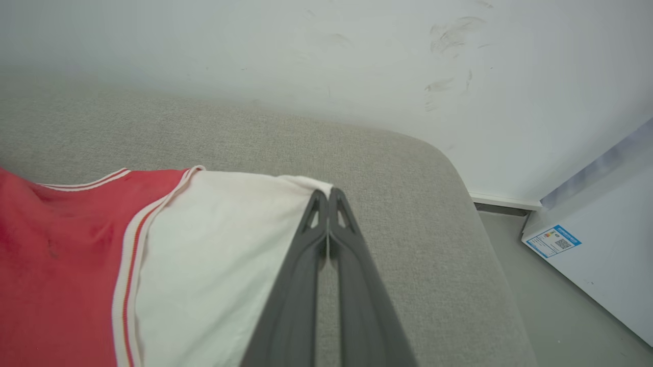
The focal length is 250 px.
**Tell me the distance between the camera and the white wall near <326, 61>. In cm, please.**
45.4 centimeters

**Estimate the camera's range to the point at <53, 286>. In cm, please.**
16.5 centimeters

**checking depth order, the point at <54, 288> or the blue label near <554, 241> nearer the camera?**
The point at <54, 288>

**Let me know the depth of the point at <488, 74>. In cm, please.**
46.7 centimeters

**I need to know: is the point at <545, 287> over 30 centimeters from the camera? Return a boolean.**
True

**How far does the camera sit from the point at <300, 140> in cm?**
32.9 centimeters

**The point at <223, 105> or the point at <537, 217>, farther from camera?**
The point at <537, 217>

